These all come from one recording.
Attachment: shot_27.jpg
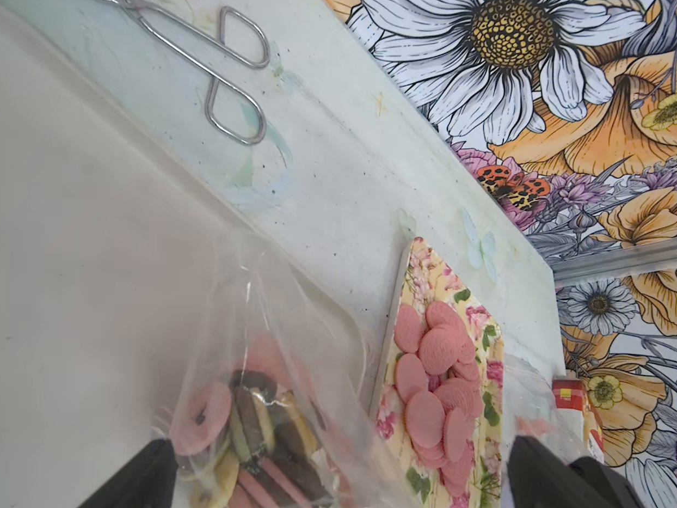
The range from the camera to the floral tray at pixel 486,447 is 41.0 centimeters.
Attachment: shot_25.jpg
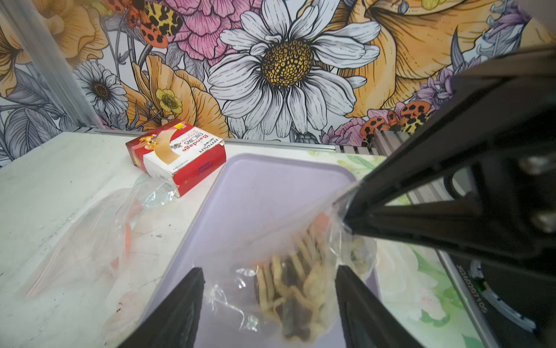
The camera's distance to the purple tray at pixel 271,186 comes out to 31.8 centimeters.
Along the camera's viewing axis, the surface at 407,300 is 20.2 centimeters out.
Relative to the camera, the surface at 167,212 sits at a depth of 28.4 centimeters.
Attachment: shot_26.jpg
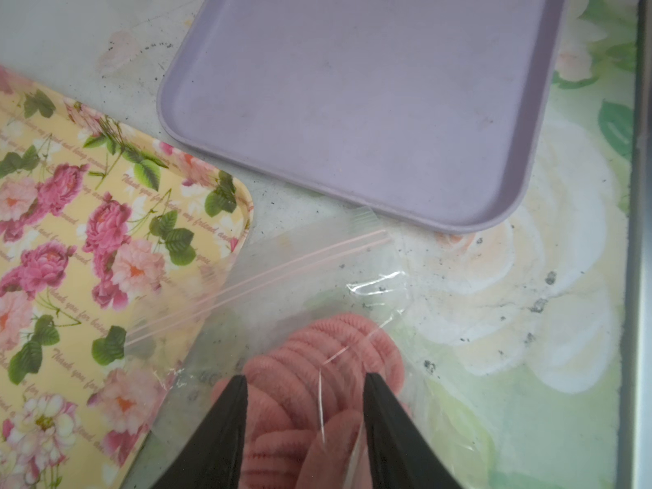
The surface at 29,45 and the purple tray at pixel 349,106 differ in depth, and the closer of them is the purple tray at pixel 349,106.
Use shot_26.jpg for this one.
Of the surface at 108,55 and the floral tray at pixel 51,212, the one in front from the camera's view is the floral tray at pixel 51,212.
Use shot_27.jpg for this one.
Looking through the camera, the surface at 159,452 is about 9.1 centimeters away.
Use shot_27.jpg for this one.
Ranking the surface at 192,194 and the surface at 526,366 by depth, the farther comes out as the surface at 526,366.
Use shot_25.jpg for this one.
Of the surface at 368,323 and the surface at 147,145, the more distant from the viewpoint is the surface at 147,145.
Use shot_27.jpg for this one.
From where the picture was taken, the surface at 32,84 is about 18.5 centimeters away.
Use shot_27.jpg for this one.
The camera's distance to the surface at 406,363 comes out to 33.5 centimeters.
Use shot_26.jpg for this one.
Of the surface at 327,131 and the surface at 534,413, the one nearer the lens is the surface at 534,413.
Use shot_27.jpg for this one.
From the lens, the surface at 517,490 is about 9.3 centimeters away.
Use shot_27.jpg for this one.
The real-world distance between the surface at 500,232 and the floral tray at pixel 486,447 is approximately 32.4 centimeters.
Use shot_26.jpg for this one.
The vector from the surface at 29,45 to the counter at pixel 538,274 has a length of 39.6 centimeters.
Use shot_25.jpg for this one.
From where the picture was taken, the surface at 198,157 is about 30.8 centimeters away.
